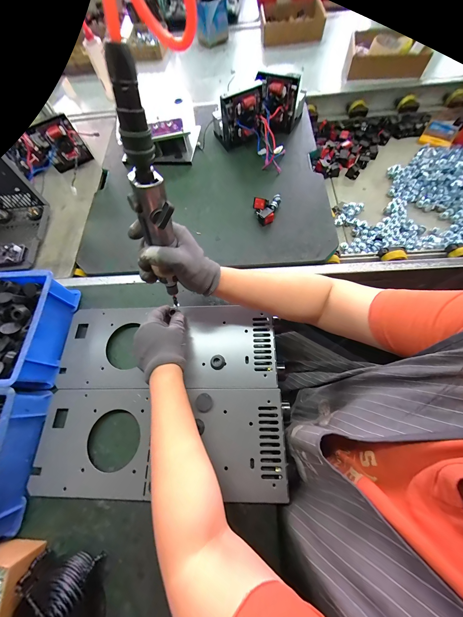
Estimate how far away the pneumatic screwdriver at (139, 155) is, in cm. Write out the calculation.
Edges: (107, 40), (162, 246)
Actual size across the line of sight ≈ 24.8 cm
Apparent size = √((162 − 107)² + (246 − 40)²) = 213 px
Focal length ≈ 220 px
Depth = focal length × actual size / apparent size = 220 × 24.8 / 213 = 25.6 cm
